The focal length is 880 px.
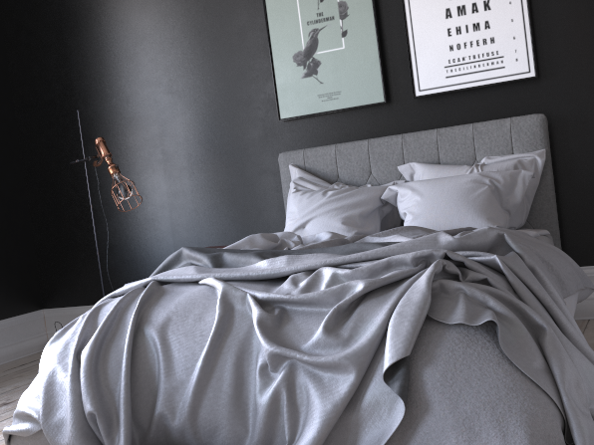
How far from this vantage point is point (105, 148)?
19.6 feet

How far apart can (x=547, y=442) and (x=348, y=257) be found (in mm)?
1109

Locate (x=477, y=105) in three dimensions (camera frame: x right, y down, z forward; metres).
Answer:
(1.15, -0.75, 5.70)

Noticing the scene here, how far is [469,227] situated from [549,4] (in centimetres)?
165

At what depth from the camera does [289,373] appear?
3195 mm

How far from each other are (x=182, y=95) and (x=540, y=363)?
4.15 meters

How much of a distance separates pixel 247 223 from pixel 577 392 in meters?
3.72

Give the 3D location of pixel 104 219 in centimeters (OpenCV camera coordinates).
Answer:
(-151, -2, 687)

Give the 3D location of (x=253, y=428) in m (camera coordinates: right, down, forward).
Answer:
(-0.16, 0.76, 3.26)

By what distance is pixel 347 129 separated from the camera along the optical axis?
605cm

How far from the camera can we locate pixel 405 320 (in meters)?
3.07

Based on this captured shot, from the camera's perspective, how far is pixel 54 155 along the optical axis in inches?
276

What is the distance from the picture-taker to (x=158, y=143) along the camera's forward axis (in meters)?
6.63

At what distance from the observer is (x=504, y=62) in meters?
5.57

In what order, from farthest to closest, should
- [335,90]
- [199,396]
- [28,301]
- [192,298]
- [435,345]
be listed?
1. [28,301]
2. [335,90]
3. [192,298]
4. [199,396]
5. [435,345]

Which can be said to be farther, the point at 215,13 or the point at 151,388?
the point at 215,13

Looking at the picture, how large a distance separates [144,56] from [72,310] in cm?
211

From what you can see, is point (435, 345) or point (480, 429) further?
point (435, 345)

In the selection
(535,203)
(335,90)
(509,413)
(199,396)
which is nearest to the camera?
(509,413)

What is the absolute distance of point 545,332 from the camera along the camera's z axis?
3.07m

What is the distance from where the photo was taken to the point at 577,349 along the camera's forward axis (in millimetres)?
3145

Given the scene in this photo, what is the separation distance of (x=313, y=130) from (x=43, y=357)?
2.94 meters

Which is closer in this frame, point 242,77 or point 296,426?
point 296,426
